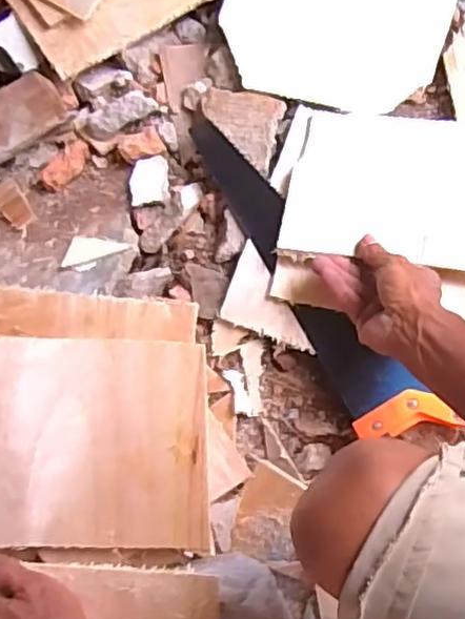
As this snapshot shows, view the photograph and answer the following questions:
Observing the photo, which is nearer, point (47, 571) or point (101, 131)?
point (47, 571)

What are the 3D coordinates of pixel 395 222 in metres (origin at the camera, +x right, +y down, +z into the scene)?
(0.155, -0.081, 0.618)

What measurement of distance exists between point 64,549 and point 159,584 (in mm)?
145

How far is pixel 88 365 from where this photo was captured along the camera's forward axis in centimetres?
62.5

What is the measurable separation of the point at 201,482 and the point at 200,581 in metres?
0.10

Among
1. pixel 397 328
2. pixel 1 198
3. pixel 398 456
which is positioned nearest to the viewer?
pixel 398 456

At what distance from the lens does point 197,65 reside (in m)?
0.72

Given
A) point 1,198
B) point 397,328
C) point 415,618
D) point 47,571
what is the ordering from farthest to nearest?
point 1,198, point 47,571, point 397,328, point 415,618

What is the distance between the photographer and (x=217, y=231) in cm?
69.7

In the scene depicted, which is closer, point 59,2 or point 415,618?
point 415,618

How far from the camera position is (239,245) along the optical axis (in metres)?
0.67

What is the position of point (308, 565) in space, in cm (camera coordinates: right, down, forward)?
(4.6, 15.6, 38.7)

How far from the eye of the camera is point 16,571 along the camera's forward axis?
56.0 centimetres

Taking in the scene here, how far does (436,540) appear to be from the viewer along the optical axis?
13.39 inches

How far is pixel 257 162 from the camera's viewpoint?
0.68 metres

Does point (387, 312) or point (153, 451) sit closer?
point (387, 312)

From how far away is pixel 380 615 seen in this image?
35.1 centimetres

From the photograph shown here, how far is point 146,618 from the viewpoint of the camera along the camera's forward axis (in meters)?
0.54

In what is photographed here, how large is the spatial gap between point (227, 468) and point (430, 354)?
231mm

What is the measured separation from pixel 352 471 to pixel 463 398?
0.384ft

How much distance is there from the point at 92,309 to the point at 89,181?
167mm

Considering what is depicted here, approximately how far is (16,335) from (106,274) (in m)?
0.10

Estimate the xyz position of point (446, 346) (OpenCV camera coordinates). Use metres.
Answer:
(0.159, 0.028, 0.474)
